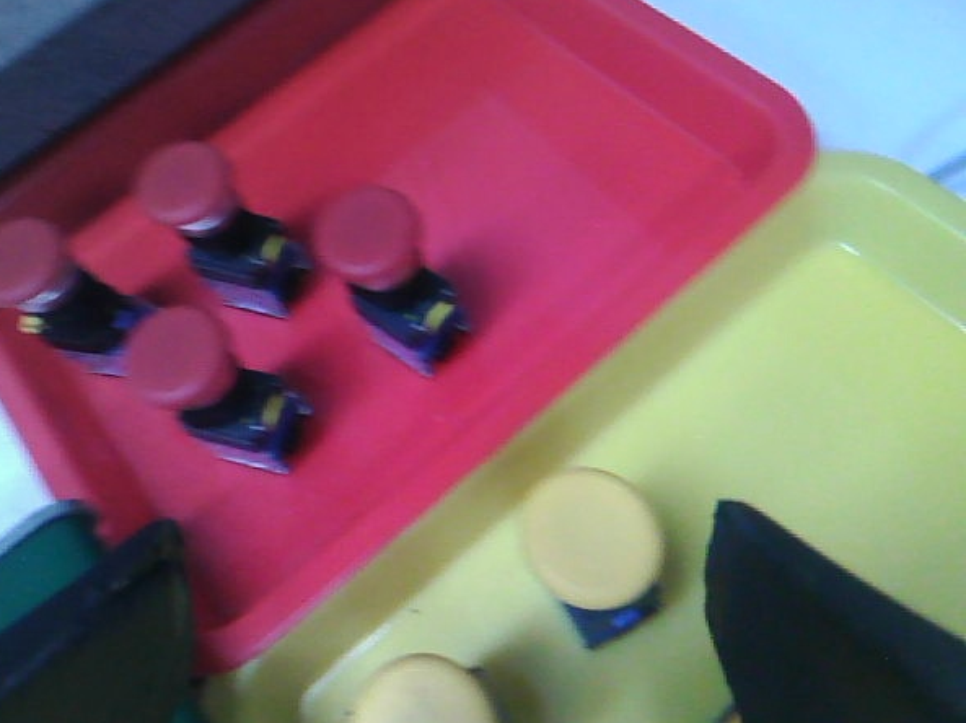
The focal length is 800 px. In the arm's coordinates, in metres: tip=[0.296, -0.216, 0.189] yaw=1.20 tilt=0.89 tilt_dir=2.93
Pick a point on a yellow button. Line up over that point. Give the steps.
Yellow button: pixel (595, 551)
Going straight down, the gripper lands at: (564, 707)
Gap right in the image ≈ 0.018 m
Gap up in the image ≈ 0.029 m
Image right, in the arm's axes = (cos(yaw), sin(yaw)) = (cos(1.20), sin(1.20)) = (0.362, 0.932)
Image up, in the arm's axes = (-sin(yaw), cos(yaw)) = (-0.932, 0.362)
Move = gap right · image right + gap up · image up = 0.018 · (0.362, 0.932) + 0.029 · (-0.932, 0.362) = (-0.021, 0.027) m
New position = tip + move = (0.296, -0.216) + (-0.021, 0.027) = (0.275, -0.189) m
Length of the move = √((-0.021)² + 0.027²) = 0.034 m
Already lined up (within 0.02 m)? 0.034 ≥ 0.02, so no
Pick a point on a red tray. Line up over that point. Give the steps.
Red tray: pixel (583, 152)
Going straight down, the gripper lands at: (564, 707)
Gap right in the image ≈ 0.030 m
Gap up in the image ≈ 0.229 m
Image right, in the arm's axes = (cos(yaw), sin(yaw)) = (cos(1.20), sin(1.20)) = (0.362, 0.932)
Image up, in the arm's axes = (-sin(yaw), cos(yaw)) = (-0.932, 0.362)
Move = gap right · image right + gap up · image up = 0.030 · (0.362, 0.932) + 0.229 · (-0.932, 0.362) = (-0.203, 0.111) m
New position = tip + move = (0.296, -0.216) + (-0.203, 0.111) = (0.093, -0.105) m
Length of the move = √((-0.203)² + 0.111²) = 0.231 m
Already lined up (within 0.02 m)? 0.231 ≥ 0.02, so no
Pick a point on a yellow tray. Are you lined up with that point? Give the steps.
Yellow tray: pixel (794, 388)
Going straight down, the gripper lands at: (564, 707)
Gap right in the image ≈ 0.095 m
Gap up in the image ≈ 0.106 m
Image right, in the arm's axes = (cos(yaw), sin(yaw)) = (cos(1.20), sin(1.20)) = (0.362, 0.932)
Image up, in the arm's axes = (-sin(yaw), cos(yaw)) = (-0.932, 0.362)
Move = gap right · image right + gap up · image up = 0.095 · (0.362, 0.932) + 0.106 · (-0.932, 0.362) = (-0.064, 0.127) m
New position = tip + move = (0.296, -0.216) + (-0.064, 0.127) = (0.232, -0.089) m
Length of the move = √((-0.064)² + 0.127²) = 0.142 m
Lined up (within 0.02 m)? 0.142 ≥ 0.02, so no
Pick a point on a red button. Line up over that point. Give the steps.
Red button: pixel (367, 233)
Going straight down, the gripper lands at: (564, 707)
Gap right in the image ≈ -0.047 m
Gap up in the image ≈ 0.140 m
Image right, in the arm's axes = (cos(yaw), sin(yaw)) = (cos(1.20), sin(1.20)) = (0.362, 0.932)
Image up, in the arm's axes = (-sin(yaw), cos(yaw)) = (-0.932, 0.362)
Move = gap right · image right + gap up · image up = -0.047 · (0.362, 0.932) + 0.140 · (-0.932, 0.362) = (-0.147, 0.007) m
New position = tip + move = (0.296, -0.216) + (-0.147, 0.007) = (0.149, -0.209) m
Length of the move = √((-0.147)² + 0.007²) = 0.147 m
Already lined up (within 0.02 m)? 0.147 ≥ 0.02, so no
